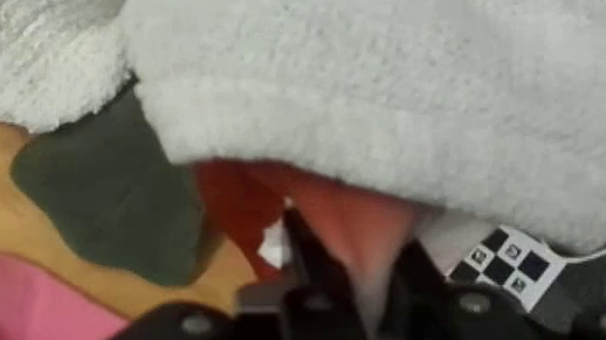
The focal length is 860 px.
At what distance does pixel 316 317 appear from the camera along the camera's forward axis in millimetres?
125

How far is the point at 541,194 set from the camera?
0.467 feet

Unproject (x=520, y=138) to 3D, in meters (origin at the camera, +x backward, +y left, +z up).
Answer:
(-0.142, -0.034, 0.005)

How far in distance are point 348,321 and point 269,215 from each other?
0.044 meters

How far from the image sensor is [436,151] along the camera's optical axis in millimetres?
138

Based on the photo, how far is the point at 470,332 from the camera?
12.4 centimetres

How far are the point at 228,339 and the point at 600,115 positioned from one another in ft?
0.231

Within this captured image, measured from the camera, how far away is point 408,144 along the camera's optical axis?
13.8cm

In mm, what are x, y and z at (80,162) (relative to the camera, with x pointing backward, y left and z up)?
(-270, 72, 2)

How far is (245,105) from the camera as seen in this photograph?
0.136 metres

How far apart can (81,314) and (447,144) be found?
168 millimetres

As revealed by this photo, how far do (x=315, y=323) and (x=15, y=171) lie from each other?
0.179 meters

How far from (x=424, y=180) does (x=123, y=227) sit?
0.512ft

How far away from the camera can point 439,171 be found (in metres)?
0.138

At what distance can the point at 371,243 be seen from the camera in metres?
0.146

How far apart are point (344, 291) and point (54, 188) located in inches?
6.37

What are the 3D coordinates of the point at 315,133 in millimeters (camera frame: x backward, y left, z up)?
(-136, -2, 6)

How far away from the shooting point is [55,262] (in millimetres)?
275
